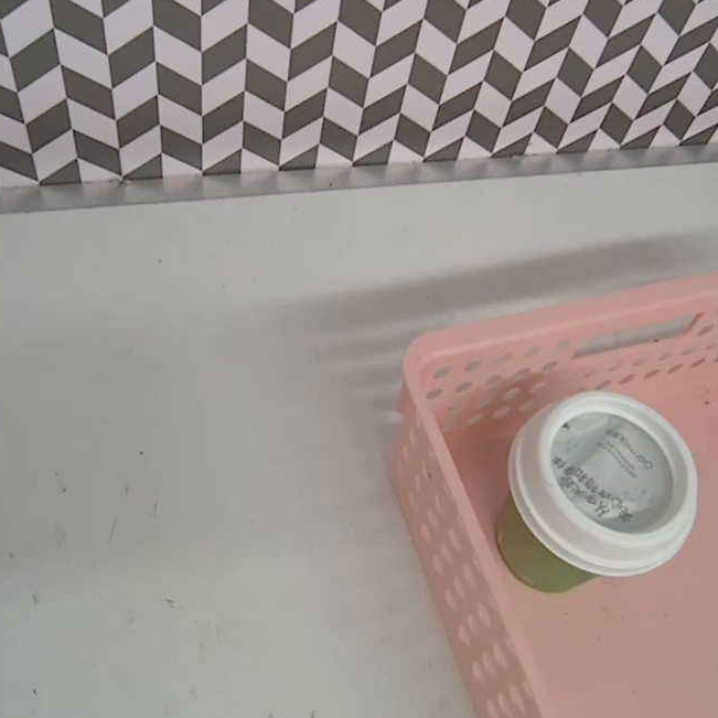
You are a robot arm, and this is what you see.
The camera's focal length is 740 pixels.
Side to side, the width of the lid at (x=601, y=464) is about 7.4 cm.
